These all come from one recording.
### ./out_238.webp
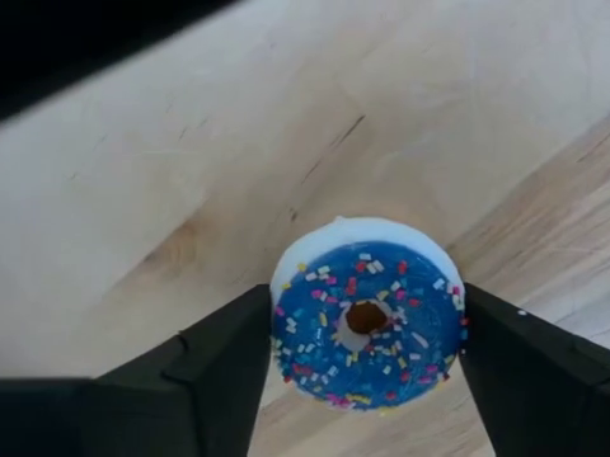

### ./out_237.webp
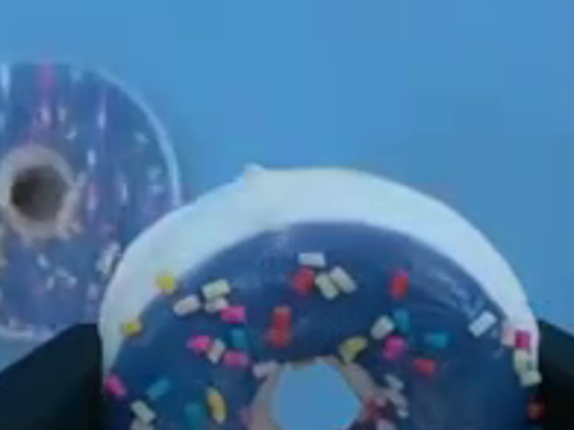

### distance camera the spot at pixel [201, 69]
15.2 cm

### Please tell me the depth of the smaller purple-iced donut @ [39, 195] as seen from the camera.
13.6 cm

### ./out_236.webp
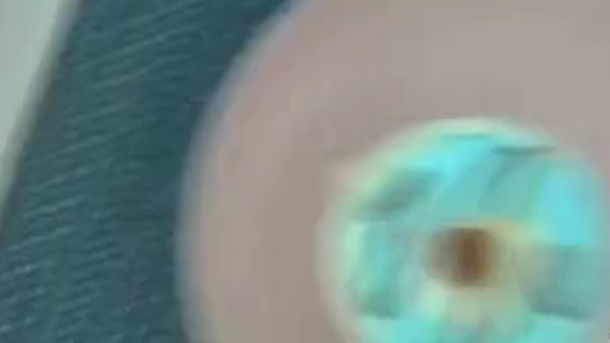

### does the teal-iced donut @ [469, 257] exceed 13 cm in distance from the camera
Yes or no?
yes

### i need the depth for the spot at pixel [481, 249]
17.4 cm

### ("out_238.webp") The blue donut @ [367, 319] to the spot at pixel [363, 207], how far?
2.9 cm

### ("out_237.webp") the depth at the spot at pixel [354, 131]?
15.4 cm

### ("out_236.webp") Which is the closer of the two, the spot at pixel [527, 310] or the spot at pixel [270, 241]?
the spot at pixel [527, 310]

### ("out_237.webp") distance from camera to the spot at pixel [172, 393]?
9.3 cm

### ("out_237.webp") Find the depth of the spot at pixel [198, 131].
15.2 cm

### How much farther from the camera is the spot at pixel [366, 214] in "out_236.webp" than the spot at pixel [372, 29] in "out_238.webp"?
10.2 cm

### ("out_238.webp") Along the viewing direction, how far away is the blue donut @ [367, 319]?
9.7 cm

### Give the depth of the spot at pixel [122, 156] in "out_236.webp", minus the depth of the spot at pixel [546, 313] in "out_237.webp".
5.8 cm

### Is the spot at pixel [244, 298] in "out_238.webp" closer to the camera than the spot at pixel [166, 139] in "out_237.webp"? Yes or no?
yes

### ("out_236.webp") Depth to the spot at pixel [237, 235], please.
19.2 cm

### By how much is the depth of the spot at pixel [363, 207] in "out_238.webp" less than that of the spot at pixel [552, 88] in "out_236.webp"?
8.8 cm

